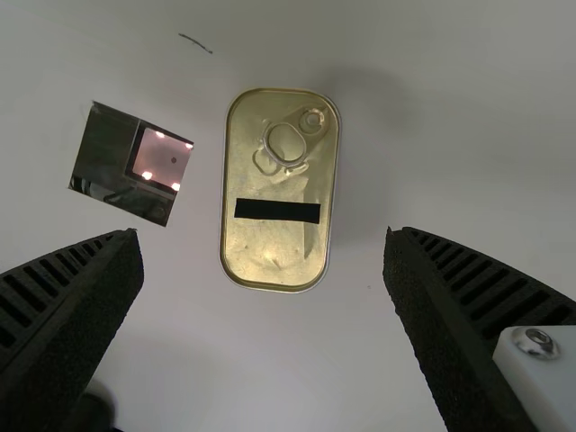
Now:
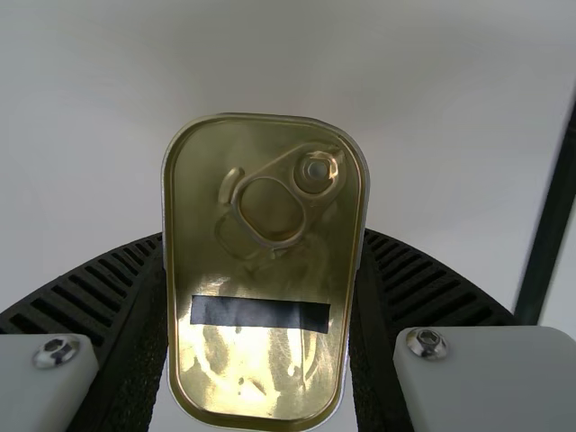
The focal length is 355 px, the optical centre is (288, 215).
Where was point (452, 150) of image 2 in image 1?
out of view
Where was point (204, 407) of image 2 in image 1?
moved
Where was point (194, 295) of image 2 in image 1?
moved
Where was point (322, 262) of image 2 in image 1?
moved
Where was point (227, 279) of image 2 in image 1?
moved
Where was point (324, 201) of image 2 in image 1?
moved
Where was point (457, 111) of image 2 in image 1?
out of view
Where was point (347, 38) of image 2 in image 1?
out of view
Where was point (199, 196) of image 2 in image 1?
moved
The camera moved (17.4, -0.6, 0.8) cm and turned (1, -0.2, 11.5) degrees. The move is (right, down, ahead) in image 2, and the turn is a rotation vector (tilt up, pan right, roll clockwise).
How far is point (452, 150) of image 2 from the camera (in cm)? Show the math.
In image 1: out of view, so can't triangulate
Estimated depth ≈ 19.9 cm
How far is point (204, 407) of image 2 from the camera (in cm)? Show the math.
In image 1: it moved, so can't triangulate
Estimated depth ≈ 10.1 cm
